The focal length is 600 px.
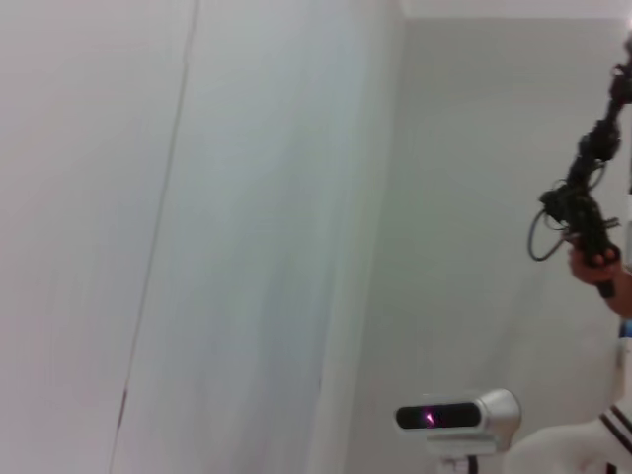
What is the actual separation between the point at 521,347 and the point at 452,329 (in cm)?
19.4

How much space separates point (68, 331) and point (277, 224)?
0.518 metres

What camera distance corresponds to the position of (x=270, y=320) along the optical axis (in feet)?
3.570

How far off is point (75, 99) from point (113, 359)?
285 mm

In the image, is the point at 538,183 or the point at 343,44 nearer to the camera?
the point at 343,44

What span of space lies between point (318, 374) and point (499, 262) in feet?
2.290

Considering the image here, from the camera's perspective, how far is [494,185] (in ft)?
5.963

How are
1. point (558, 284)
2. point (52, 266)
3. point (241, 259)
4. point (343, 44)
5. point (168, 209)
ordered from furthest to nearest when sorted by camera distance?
point (558, 284)
point (343, 44)
point (241, 259)
point (168, 209)
point (52, 266)

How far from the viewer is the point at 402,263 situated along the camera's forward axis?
1827 mm

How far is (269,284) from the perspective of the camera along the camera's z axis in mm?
1069

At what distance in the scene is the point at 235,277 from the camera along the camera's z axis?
93.6cm

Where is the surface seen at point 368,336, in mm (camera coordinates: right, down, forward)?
(177, 291, 1810)

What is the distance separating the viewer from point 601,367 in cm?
167.4

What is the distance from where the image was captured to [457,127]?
1.870m

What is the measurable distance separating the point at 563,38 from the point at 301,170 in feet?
3.830

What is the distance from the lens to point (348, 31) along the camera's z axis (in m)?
1.339

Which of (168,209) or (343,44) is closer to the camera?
(168,209)

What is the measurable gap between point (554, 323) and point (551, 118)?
610mm

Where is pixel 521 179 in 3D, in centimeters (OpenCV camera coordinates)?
(63.2, -18.1, 180.6)

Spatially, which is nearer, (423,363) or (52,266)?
(52,266)

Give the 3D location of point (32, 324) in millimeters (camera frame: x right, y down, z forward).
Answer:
(-253, 77, 554)

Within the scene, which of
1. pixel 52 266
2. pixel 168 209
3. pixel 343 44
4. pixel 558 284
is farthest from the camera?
pixel 558 284

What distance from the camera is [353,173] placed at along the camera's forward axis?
1489 mm
